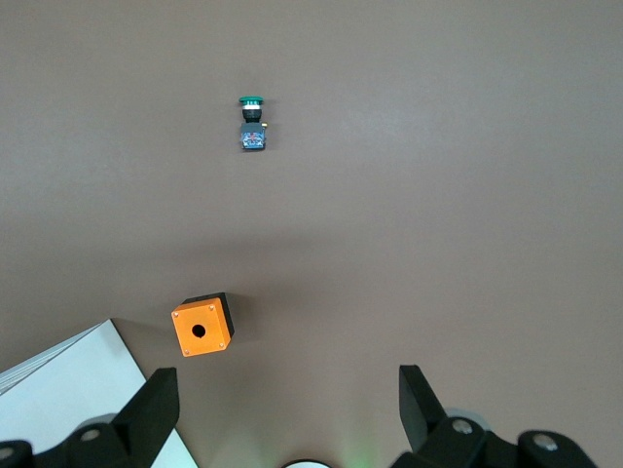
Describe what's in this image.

A plain grey-brown surface holds a small push-button style component, an orange and black box with a hole in its face, and some white sheets at the lower left, with black gripper fingers at the bottom.

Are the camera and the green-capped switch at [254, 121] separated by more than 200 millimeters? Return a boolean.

true

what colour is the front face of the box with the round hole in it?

orange

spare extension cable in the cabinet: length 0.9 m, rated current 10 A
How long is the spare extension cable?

0.9 m

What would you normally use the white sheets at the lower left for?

writing or printing on

